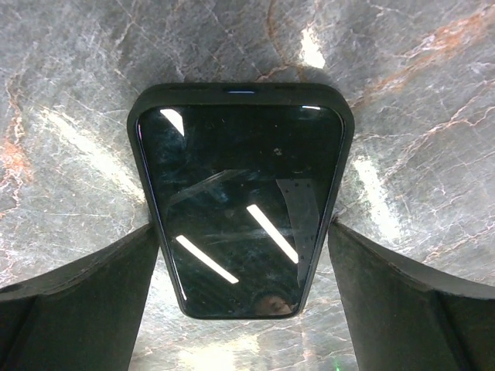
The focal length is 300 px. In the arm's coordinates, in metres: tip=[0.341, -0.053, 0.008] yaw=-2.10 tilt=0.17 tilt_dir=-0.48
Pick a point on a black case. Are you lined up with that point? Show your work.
Black case: pixel (210, 93)
Going straight down, the gripper lands at: (242, 228)
Error right in the picture ≈ -0.009 m
Error up in the picture ≈ 0.073 m
Picture right, in the arm's axes = (cos(yaw), sin(yaw)) = (cos(-2.10), sin(-2.10)) = (-0.505, -0.863)
Picture up, in the arm's axes = (-sin(yaw), cos(yaw)) = (0.863, -0.505)
Move = error right × picture right + error up × picture up = -0.009 × (-0.505, -0.863) + 0.073 × (0.863, -0.505) = (0.068, -0.029) m
Target = tip + move = (0.341, -0.053) + (0.068, -0.029) = (0.409, -0.082) m
Length of the move = √(0.068² + (-0.029)²) = 0.074 m
Lined up (within 0.02 m)? 0.074 ≥ 0.02, so no
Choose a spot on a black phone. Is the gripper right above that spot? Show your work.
Black phone: pixel (241, 161)
Going straight down, the gripper lands at: (242, 228)
Error right in the picture ≈ 0.000 m
Error up in the picture ≈ 0.049 m
Picture right, in the arm's axes = (cos(yaw), sin(yaw)) = (cos(-2.10), sin(-2.10)) = (-0.505, -0.863)
Picture up, in the arm's axes = (-sin(yaw), cos(yaw)) = (0.863, -0.505)
Move = error right × picture right + error up × picture up = 0.000 × (-0.505, -0.863) + 0.049 × (0.863, -0.505) = (0.042, -0.025) m
Target = tip + move = (0.341, -0.053) + (0.042, -0.025) = (0.383, -0.078) m
Length of the move = √(0.042² + (-0.025)²) = 0.049 m
Lined up (within 0.02 m)? 0.049 ≥ 0.02, so no
